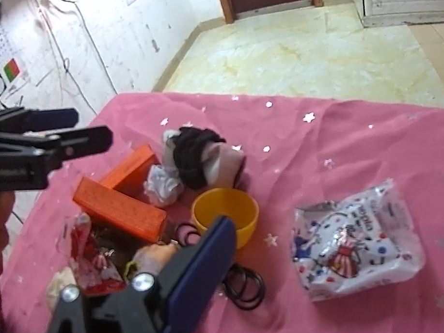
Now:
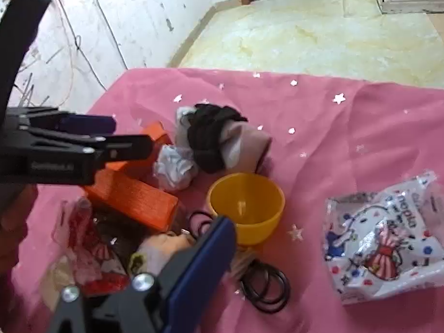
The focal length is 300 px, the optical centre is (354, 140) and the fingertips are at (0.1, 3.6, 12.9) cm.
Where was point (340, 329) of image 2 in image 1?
[311, 323]
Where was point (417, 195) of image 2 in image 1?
[374, 202]
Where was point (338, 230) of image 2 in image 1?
[305, 235]
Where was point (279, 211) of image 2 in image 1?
[253, 220]
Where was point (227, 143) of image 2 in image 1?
[208, 162]
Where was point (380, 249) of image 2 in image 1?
[340, 250]
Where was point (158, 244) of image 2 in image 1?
[150, 253]
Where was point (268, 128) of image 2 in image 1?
[245, 147]
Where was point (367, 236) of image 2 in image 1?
[330, 240]
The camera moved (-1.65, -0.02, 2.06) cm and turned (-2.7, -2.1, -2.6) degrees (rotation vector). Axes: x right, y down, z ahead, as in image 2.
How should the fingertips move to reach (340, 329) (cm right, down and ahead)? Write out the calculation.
Same point in image 1: (311, 323)
Lens distortion: noticeable, but triangulation still works here
With the camera's turn undone = (311, 323) rotated by (2.7, 2.1, 2.6) degrees = (315, 301)
Parallax in y = 301 − 329 = -28 px
Pixels from centre = 301 − 140 = 161 px
Depth = (focal length × move down − pixels from centre × move ahead) ÷ parallax = (300 × (-0.02) − 161 × 2.06) ÷ (-28) = (-6 − 331.66) ÷ (-28) = -337.66 ÷ (-28) = 12.1 cm
Right of the camera ≈ -0.7 cm
Down from the camera ≈ 8.9 cm
From the fingertips = (right, down, depth) − fingertips = (-0.7, 8.9, 12.1) − (0.1, 3.6, 12.9) = (-0.8, 5.3, -0.8) cm
Between the fingers? no
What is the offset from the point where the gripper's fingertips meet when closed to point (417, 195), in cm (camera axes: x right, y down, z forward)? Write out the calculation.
Same point in image 1: (374, 202)
Lens distortion: small
With the camera's turn undone = (374, 202) rotated by (2.7, 2.1, 2.6) degrees = (382, 189)
Parallax in x = 382 − 417 = -35 px
Pixels from centre = 382 − 354 = 28 px
Depth = (focal length × move right − pixels from centre × move ahead) ÷ parallax = (300 × (-1.65) − 28 × 2.06) ÷ (-35) = (-495 − 57.68) ÷ (-35) = -552.68 ÷ (-35) = 15.8 cm
Right of the camera = (x − centre x) × depth ÷ focal length = (417 − 354) × 15.8 ÷ 300 = 3.3 cm
Down from the camera = (y − centre y) × depth ÷ focal length = (195 − 140) × 15.8 ÷ 300 = 2.9 cm
From the fingertips = (right, down, depth) − fingertips = (3.3, 2.9, 15.8) − (0.1, 3.6, 12.9) = (3.2, -0.7, 2.9) cm
Between the fingers? no
